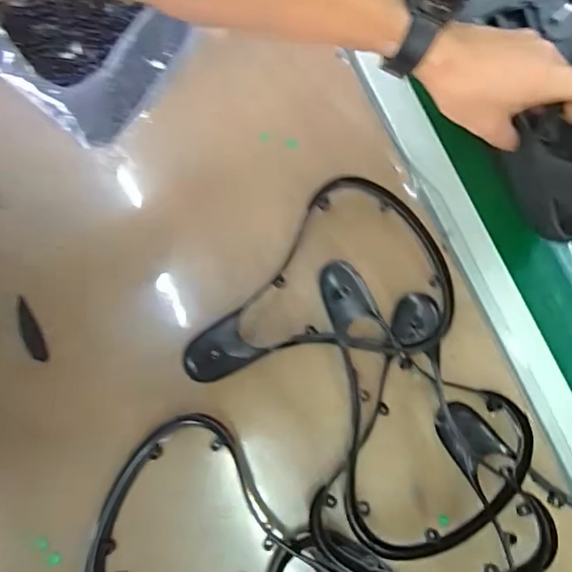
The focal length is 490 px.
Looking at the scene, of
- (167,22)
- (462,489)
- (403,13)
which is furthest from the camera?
(167,22)

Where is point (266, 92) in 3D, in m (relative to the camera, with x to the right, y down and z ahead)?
(-0.020, -0.199, 0.502)

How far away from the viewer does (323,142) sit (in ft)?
1.624

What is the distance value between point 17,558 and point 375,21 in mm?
499

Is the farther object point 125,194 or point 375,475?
point 125,194

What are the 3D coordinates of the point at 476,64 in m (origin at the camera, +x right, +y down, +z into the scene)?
(0.141, -0.164, 0.362)

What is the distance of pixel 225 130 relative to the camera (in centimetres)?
49.8

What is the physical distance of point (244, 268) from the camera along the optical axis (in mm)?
491

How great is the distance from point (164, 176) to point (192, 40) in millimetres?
144

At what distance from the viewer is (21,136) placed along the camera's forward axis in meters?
0.471

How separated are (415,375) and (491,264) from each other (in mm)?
137

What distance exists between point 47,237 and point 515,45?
1.452ft

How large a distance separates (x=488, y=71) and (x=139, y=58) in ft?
1.047

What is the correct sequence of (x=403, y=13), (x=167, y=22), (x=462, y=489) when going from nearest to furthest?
(x=403, y=13)
(x=462, y=489)
(x=167, y=22)

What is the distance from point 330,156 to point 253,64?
126 mm

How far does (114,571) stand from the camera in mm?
409

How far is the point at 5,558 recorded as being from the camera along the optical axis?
40.0 cm

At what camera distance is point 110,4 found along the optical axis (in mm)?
516

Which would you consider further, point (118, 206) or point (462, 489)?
point (118, 206)

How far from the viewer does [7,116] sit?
0.470m

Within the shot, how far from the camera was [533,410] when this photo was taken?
1.496ft

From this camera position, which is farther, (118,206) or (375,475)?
(118,206)

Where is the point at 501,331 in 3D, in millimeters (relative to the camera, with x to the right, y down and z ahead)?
(210, 45, 475)
